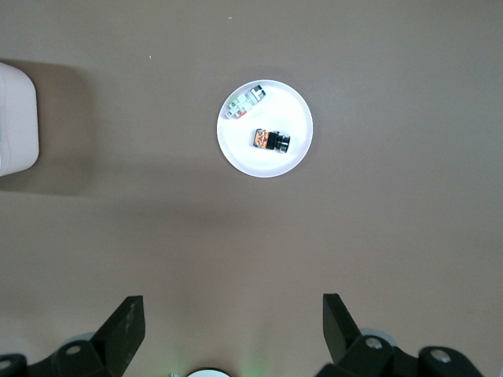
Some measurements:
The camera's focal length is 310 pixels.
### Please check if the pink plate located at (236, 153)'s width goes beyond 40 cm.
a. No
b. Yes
a. No

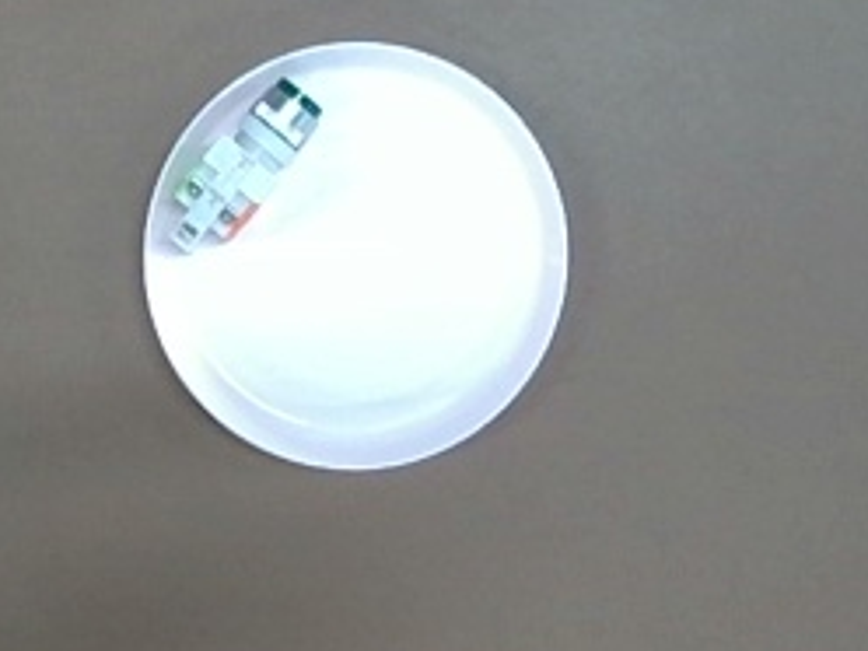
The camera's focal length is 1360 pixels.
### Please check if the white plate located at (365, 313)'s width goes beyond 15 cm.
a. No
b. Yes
b. Yes

